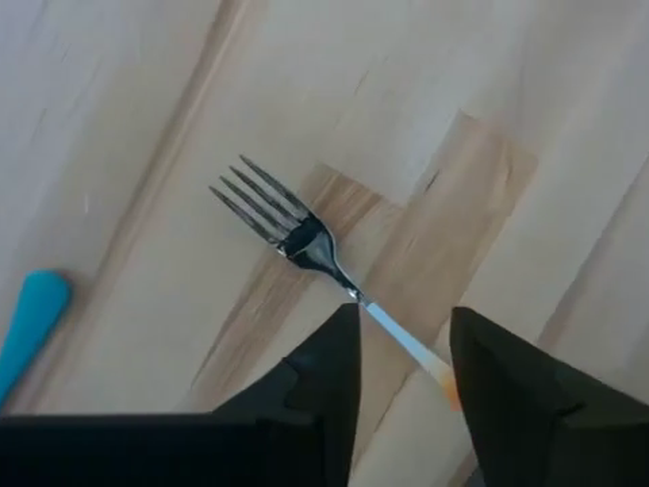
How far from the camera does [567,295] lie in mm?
195

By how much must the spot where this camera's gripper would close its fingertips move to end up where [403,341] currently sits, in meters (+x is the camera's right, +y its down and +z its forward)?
(0.015, 0.025, 0.090)

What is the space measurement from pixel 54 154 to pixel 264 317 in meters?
0.106

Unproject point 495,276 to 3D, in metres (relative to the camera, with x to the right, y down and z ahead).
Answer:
(0.078, 0.015, 0.193)

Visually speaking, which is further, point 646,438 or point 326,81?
point 326,81

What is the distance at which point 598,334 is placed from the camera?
7.78 inches

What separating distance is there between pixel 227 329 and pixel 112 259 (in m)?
0.056

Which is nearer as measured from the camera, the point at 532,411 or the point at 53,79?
the point at 532,411

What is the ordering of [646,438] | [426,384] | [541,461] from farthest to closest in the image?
[426,384] > [541,461] > [646,438]

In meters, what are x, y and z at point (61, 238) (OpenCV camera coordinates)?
(-0.107, -0.002, 0.190)

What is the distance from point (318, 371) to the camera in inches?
2.77

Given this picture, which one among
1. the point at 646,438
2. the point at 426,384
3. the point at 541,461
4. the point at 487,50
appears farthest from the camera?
the point at 426,384

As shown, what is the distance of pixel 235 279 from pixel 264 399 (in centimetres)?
13.4

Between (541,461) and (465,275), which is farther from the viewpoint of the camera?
(465,275)

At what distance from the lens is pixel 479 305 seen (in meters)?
0.195

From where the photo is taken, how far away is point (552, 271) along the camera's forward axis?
193mm

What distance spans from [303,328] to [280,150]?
0.077 metres

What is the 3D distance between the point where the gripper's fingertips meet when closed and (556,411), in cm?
5.3

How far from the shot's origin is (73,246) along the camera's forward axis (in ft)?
0.624

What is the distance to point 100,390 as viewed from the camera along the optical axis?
20.0 cm

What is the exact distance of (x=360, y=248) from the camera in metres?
0.191

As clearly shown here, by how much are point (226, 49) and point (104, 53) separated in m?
0.047

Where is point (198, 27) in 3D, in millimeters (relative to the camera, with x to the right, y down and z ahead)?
(-49, -85, 178)

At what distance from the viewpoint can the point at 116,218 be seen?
0.619 feet

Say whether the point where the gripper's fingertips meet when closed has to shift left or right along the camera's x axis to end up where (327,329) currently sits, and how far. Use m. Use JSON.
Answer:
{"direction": "left", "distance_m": 0.020}

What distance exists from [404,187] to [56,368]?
169mm

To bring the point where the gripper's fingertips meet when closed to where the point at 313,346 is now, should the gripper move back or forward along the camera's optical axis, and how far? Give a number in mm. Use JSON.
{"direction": "back", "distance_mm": 26}
